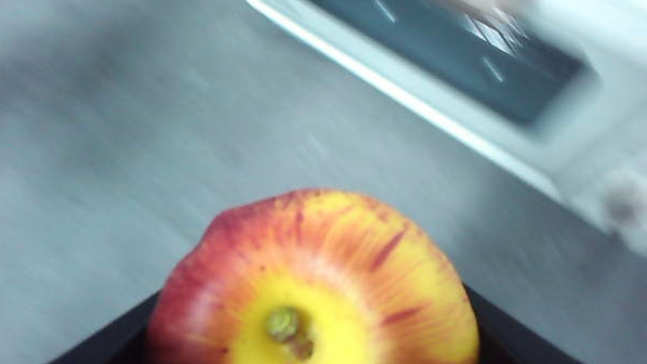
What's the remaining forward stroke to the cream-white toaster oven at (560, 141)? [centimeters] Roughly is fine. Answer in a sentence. Projected onto the approach axis, the distance from the fingertips to the cream-white toaster oven at (560, 141) comes to 17cm.
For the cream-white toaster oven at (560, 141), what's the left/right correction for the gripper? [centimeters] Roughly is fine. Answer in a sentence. The lateral move that lines the hand up with the cream-white toaster oven at (560, 141) is 15cm to the right.
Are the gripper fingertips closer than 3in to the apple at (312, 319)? Yep.
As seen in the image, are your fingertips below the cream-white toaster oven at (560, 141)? Yep.
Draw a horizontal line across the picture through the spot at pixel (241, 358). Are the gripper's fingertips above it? Yep.
